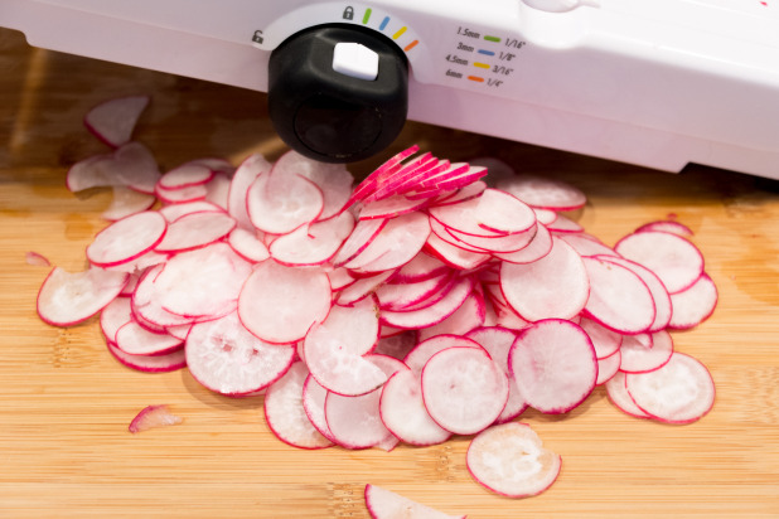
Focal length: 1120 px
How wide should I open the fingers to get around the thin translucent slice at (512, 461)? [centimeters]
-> 3.0 cm
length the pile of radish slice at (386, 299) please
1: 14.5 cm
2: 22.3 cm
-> 2
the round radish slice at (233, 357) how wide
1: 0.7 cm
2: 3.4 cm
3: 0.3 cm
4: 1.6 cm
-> 2
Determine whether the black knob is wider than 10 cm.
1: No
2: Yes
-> 1
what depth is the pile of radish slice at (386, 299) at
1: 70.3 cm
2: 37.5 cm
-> 2
